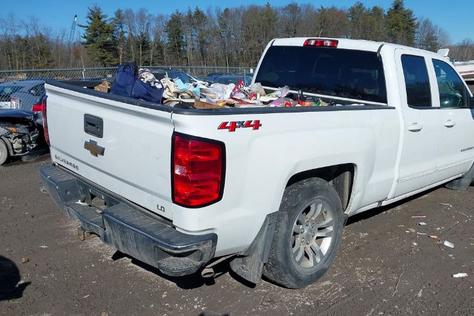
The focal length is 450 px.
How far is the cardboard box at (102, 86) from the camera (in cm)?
458.0
